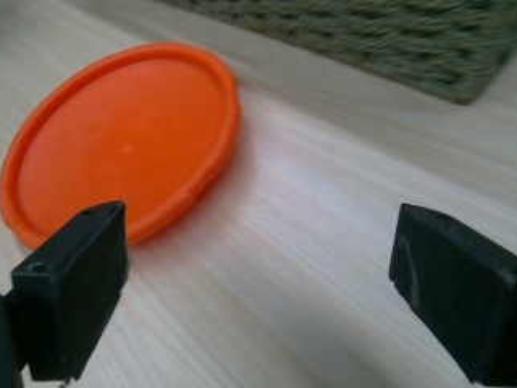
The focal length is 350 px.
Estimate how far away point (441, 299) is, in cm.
7.7
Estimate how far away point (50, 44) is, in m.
0.327
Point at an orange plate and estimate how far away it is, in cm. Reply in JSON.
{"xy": [128, 134], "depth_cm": 22.0}
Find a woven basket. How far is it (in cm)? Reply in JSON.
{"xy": [440, 44], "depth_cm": 15.8}
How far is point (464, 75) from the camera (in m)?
0.159
